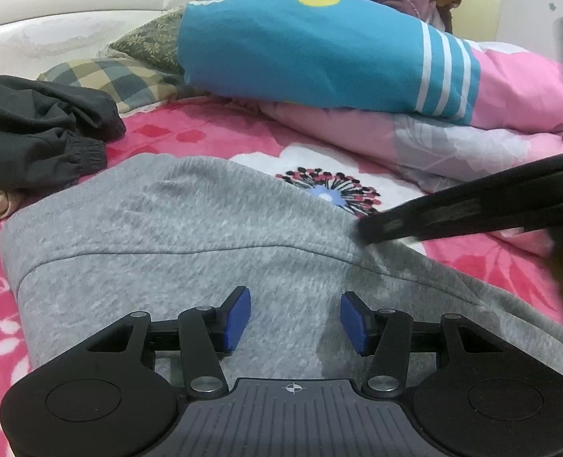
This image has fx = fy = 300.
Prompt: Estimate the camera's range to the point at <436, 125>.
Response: It's 309 millimetres away.

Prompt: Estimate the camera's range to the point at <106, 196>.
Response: It's 172 millimetres away.

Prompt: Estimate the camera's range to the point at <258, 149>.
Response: It's 385 millimetres away.

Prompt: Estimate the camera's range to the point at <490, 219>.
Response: It's 109 millimetres away.

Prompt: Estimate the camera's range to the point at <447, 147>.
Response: It's 302 millimetres away.

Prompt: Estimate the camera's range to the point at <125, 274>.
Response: It's 141 millimetres away.

